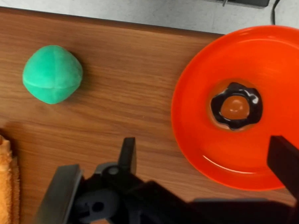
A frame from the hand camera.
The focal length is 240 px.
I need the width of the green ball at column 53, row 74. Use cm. 6.1
